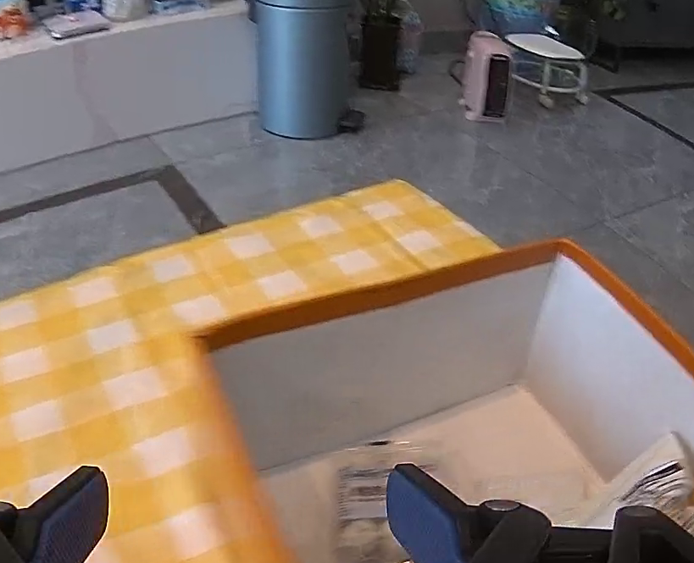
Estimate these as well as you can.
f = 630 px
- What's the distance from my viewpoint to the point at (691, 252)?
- About 1.30 m
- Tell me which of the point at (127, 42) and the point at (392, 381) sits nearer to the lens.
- The point at (392, 381)
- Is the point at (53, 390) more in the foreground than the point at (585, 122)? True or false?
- True
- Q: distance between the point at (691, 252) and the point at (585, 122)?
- About 0.66 m
